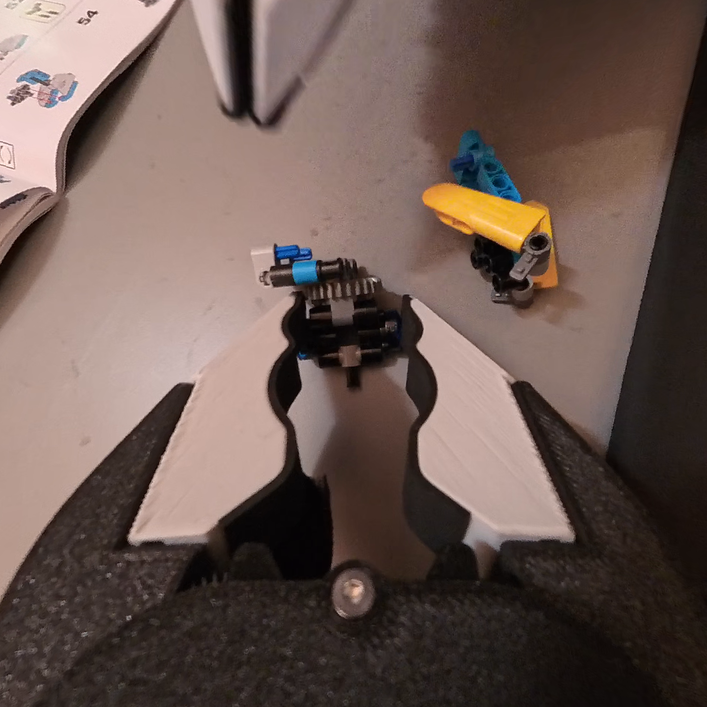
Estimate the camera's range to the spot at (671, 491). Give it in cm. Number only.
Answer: 11.4
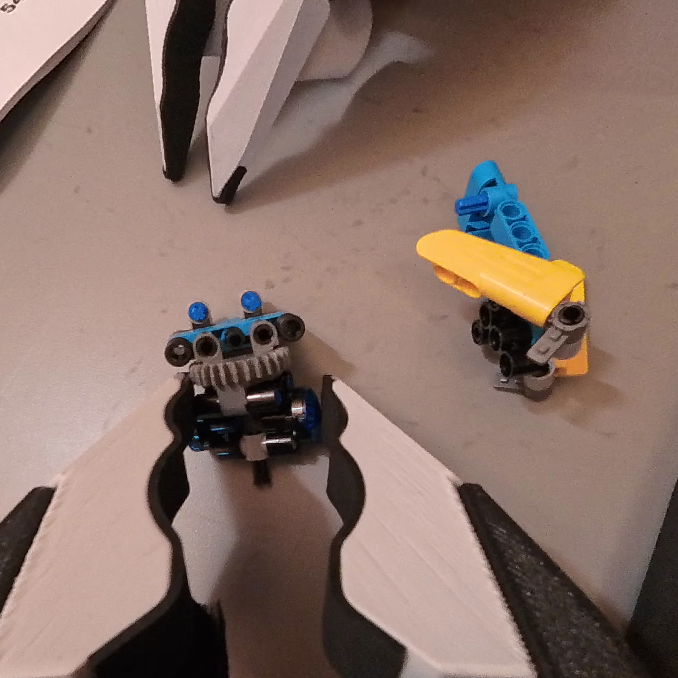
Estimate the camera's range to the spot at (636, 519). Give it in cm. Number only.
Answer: 13.9
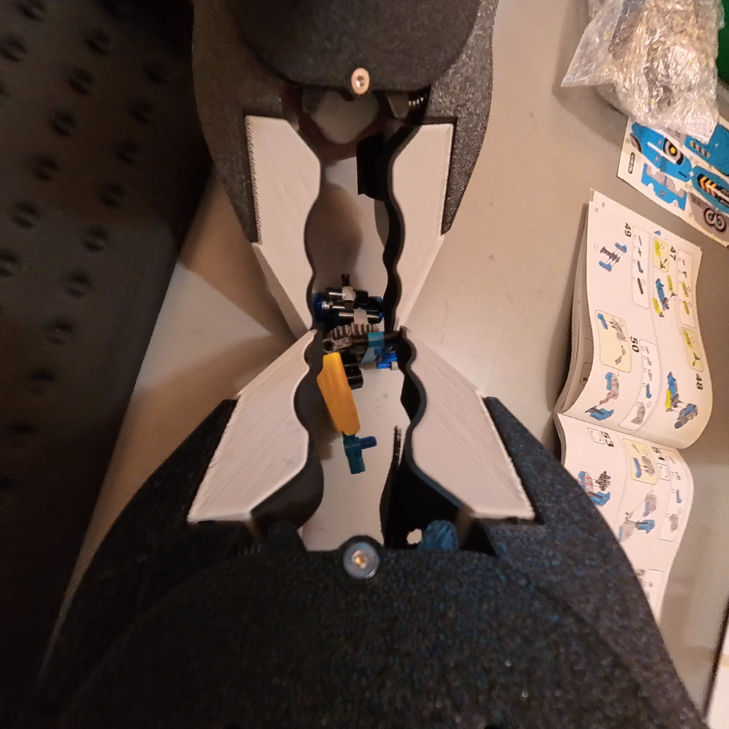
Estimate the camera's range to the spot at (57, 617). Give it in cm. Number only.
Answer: 13.8
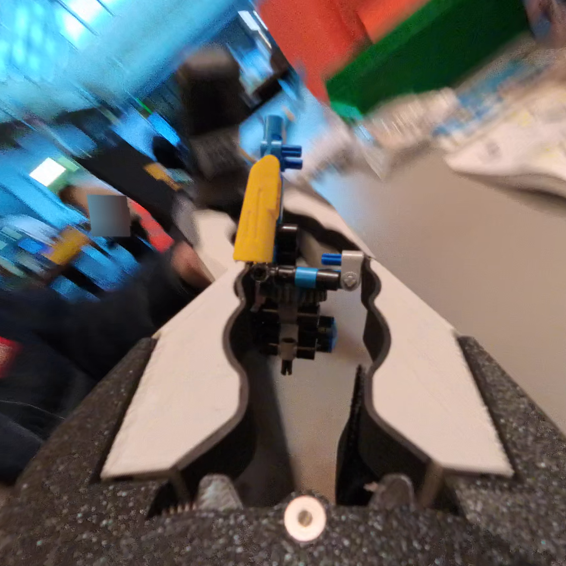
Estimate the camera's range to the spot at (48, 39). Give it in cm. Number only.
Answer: 497.4
